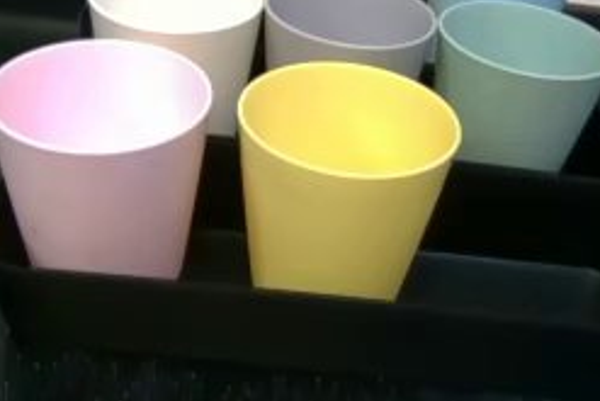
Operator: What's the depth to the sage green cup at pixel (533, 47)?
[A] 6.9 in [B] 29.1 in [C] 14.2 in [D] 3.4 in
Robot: [C] 14.2 in
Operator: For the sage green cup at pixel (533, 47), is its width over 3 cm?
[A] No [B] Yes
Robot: [B] Yes
